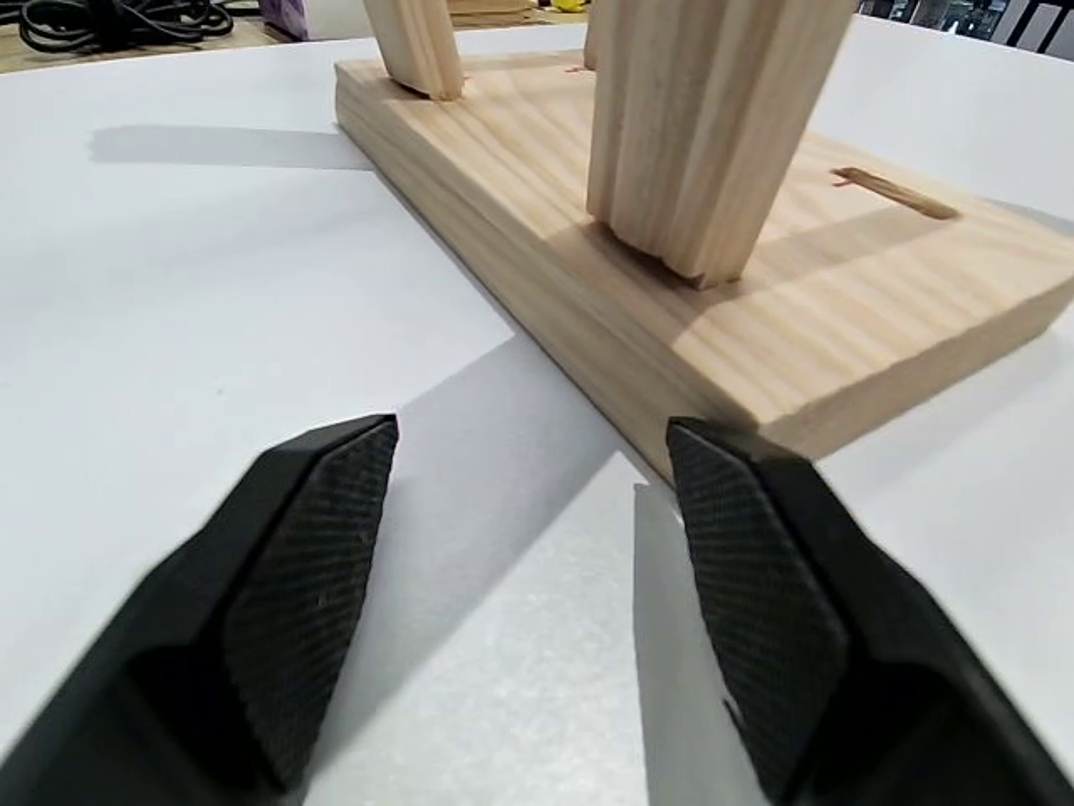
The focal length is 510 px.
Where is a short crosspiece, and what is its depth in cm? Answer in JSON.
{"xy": [710, 84], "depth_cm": 8.8}
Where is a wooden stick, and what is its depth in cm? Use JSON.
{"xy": [415, 34], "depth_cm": 17.9}
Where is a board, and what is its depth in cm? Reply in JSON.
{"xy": [870, 301], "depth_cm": 11.7}
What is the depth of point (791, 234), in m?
0.138
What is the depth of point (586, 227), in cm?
12.9
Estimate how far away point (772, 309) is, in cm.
11.1
